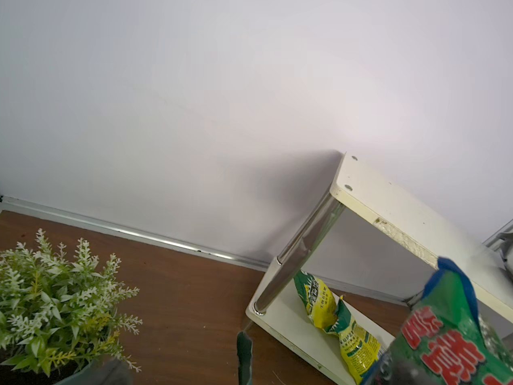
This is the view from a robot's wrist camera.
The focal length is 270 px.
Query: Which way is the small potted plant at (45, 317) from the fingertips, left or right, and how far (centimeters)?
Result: 20 cm left
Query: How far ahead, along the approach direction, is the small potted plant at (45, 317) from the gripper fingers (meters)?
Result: Approximately 0.12 m
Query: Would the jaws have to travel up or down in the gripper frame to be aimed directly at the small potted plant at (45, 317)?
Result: Down
